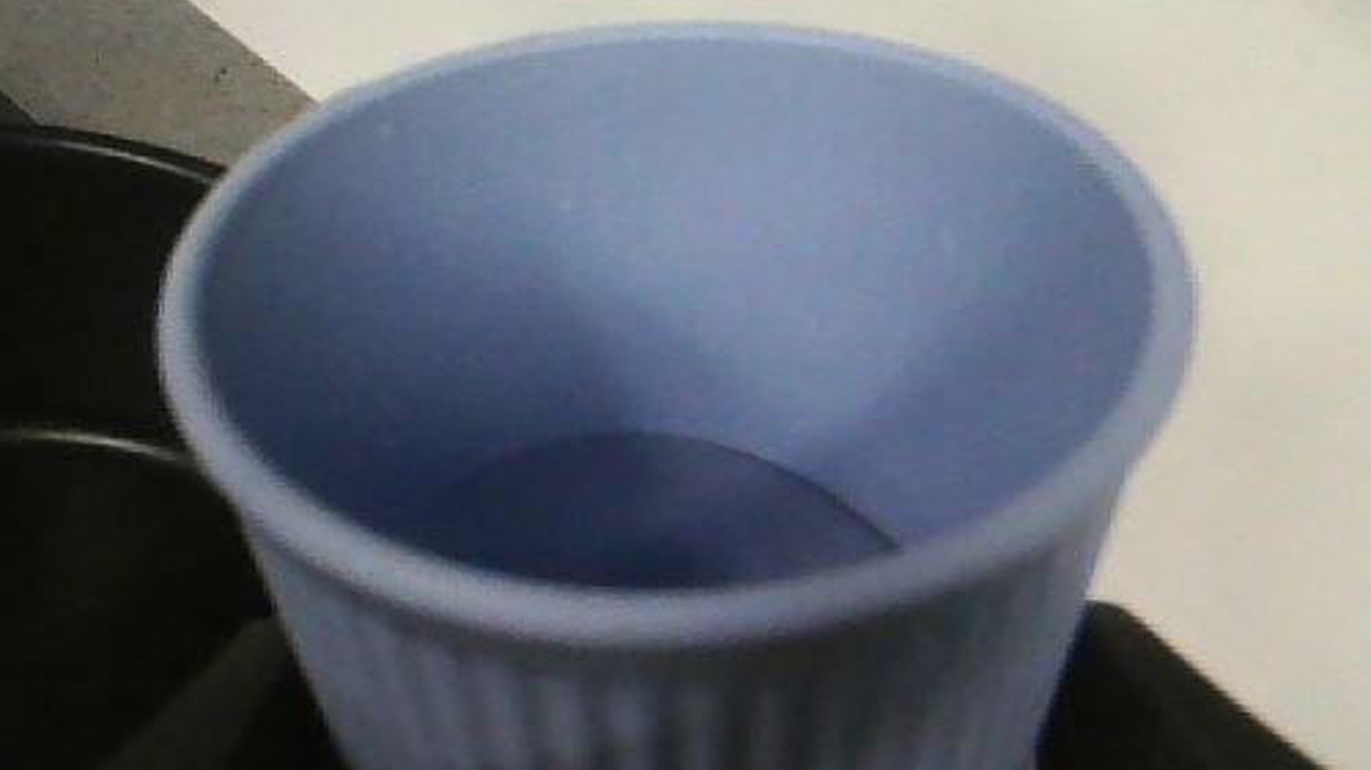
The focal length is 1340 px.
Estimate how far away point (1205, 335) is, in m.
0.385
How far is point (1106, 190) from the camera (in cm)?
12.4
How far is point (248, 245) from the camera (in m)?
0.131
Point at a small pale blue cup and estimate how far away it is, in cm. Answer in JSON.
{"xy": [684, 697], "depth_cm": 8.4}
